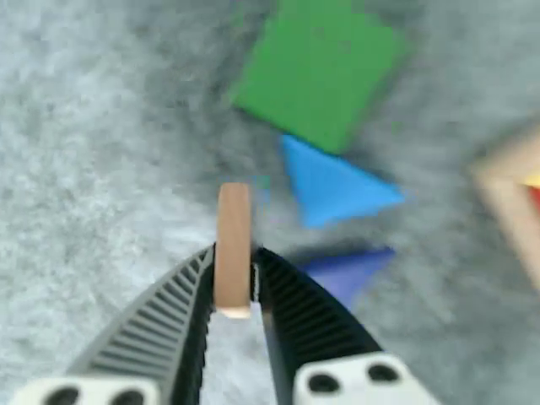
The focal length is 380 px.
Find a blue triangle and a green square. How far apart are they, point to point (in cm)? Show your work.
Blue triangle: at (337, 188), depth ≈ 13.2 cm
Green square: at (325, 71), depth ≈ 11.8 cm
Offset in the image plane ≈ 3.6 cm
Depth offset = 13.2 - 11.8 = 1.4 cm
Straight-line distance = √(offset in the image plane² + depth offset²) = √(3.6² + 1.4²) = 3.9 cm
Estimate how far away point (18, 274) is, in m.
0.15
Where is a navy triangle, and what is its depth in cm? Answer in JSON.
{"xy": [345, 272], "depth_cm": 14.3}
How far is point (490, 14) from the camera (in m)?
0.11
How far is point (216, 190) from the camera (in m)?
0.14
